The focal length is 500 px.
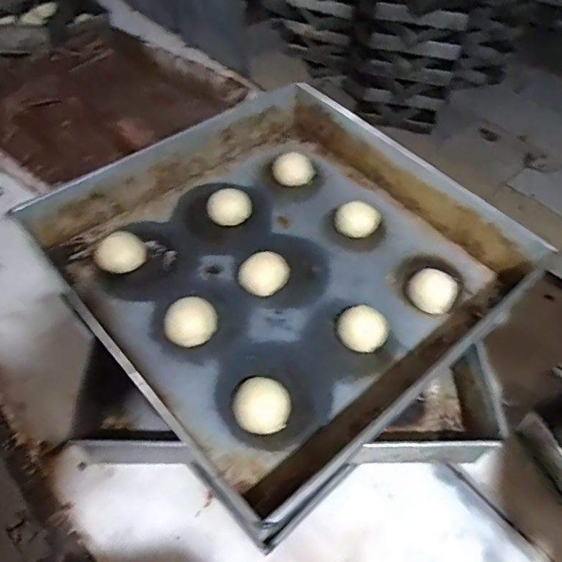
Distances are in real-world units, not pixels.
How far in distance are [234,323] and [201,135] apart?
0.824 ft

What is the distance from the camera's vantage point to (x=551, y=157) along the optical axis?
2.390 metres

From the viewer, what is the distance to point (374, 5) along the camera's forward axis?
2.145m

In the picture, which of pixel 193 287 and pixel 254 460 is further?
pixel 193 287

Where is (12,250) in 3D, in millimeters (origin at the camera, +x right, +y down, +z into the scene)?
(-407, -47, 755)

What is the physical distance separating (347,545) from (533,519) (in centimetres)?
21.2

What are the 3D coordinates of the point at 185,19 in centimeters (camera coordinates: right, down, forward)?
(-28.8, -79.2, 149.7)

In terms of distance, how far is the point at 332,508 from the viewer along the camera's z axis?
0.543m

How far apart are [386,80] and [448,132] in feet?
1.313

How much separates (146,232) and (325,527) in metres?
0.391

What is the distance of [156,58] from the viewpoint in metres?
0.960

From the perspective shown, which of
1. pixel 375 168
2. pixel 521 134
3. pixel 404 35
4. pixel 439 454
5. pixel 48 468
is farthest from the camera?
pixel 521 134

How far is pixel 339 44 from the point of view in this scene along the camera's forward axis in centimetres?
244.1

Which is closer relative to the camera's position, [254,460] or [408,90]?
[254,460]

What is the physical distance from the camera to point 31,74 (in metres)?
0.939

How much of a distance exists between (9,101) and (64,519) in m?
0.707

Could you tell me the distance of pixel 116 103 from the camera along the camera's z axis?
94.9cm

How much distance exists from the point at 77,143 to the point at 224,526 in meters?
0.731

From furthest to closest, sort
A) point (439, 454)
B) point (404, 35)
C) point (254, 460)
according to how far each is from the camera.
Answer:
point (404, 35) → point (439, 454) → point (254, 460)

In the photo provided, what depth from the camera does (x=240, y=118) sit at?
0.648 m

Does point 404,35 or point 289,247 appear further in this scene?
point 404,35

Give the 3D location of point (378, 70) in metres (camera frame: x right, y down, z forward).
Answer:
(0.448, -0.968, 2.270)

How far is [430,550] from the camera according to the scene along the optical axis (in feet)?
1.731
